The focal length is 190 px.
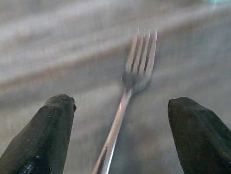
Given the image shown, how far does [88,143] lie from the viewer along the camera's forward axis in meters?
0.13

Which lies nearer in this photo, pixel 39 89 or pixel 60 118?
pixel 60 118

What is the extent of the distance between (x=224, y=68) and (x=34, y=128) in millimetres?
158

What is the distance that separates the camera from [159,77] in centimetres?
16.2

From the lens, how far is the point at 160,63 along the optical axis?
0.17 metres

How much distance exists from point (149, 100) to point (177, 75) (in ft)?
0.12

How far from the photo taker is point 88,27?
0.23 meters

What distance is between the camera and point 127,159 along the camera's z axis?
12.1 centimetres

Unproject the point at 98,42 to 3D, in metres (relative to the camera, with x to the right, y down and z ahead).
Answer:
(-0.019, -0.049, 0.204)

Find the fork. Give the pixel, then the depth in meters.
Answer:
(134,81), 0.162 meters

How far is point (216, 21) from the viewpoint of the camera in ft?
0.67

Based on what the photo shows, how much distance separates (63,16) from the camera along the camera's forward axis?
0.25 meters

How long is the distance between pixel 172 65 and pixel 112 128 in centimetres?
8.1

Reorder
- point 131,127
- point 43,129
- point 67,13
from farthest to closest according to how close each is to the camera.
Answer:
point 67,13 → point 131,127 → point 43,129

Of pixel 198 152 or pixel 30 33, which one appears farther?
pixel 30 33

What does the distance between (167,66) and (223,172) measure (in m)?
0.12

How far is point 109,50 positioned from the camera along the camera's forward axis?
0.19 metres

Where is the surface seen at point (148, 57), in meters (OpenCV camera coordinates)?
(0.031, -0.028, 0.180)
